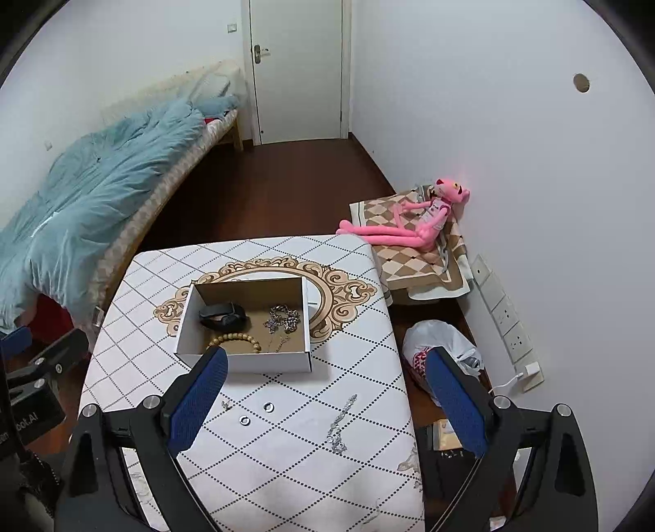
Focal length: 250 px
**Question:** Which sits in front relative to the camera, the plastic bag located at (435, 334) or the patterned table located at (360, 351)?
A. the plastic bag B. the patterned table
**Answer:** B

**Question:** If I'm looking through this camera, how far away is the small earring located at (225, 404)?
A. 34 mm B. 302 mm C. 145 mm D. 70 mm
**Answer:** B

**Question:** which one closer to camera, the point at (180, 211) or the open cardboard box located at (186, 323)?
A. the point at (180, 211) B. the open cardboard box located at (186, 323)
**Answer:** B

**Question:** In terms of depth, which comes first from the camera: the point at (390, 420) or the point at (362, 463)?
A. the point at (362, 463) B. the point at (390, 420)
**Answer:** A

